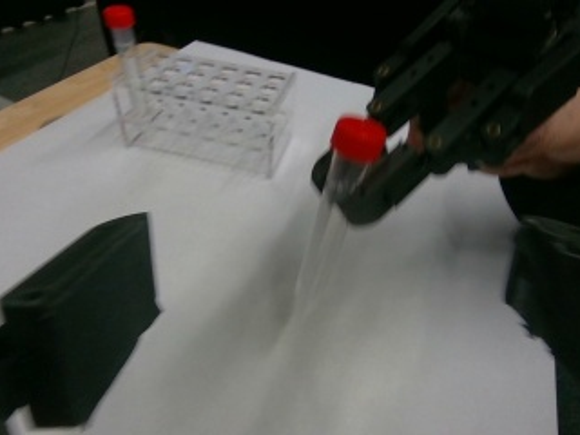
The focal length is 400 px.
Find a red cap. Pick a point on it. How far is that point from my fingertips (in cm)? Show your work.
Where the fingertips would meet: at (327, 244), depth ≈ 11.4 cm
Red cap: at (359, 138), depth ≈ 15.4 cm
Ahead = object depth - fingertip depth = 15.4 - 11.4 = 4.0 cm
Right of the fingertips ≈ 1.6 cm
Down from the fingertips ≈ -3.9 cm
Distance = √(ahead² + right² + down²) = √(4.0² + 1.6² + (-3.9)²) = 5.8 cm
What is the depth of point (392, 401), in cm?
23.8
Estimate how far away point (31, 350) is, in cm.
6.2
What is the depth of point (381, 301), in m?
0.289
